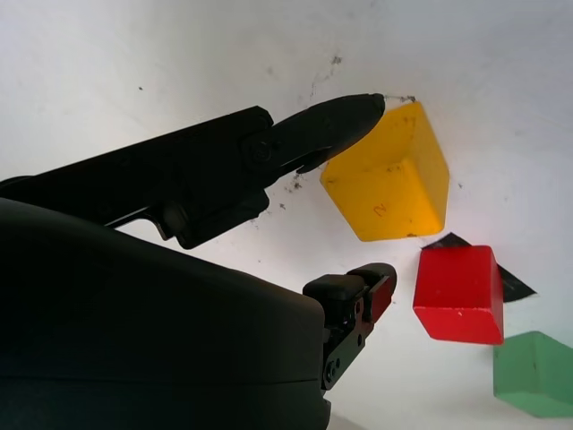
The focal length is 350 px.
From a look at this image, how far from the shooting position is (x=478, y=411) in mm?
472

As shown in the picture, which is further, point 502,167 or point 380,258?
point 380,258

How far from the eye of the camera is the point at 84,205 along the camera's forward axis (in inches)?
2.72

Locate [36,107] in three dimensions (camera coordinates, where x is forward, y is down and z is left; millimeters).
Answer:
(294, -92, 218)

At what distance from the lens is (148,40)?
20.8cm

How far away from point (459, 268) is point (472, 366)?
0.210 meters

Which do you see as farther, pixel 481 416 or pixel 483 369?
pixel 481 416

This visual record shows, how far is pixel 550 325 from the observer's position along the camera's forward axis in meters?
0.278

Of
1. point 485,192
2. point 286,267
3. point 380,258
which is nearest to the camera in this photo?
point 485,192

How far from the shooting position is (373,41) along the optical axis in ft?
0.540

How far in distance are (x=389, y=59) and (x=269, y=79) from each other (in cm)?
6.7

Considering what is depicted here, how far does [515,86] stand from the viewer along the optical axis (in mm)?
158

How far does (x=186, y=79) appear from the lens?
0.218m

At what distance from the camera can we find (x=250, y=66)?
0.646 ft

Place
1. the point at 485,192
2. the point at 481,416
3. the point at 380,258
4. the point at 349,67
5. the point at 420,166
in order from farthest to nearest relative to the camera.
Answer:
the point at 481,416
the point at 380,258
the point at 485,192
the point at 349,67
the point at 420,166

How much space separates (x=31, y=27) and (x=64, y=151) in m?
0.126

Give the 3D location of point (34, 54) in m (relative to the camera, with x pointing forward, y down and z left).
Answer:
(0.248, -0.115, 0.185)

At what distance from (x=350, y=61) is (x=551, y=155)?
112 millimetres

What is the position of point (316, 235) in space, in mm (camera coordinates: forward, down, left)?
(294, 16, -19)

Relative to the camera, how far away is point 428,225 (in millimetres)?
171

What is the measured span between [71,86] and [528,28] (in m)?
0.287

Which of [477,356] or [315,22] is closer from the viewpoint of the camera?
[315,22]

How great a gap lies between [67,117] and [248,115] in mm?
272
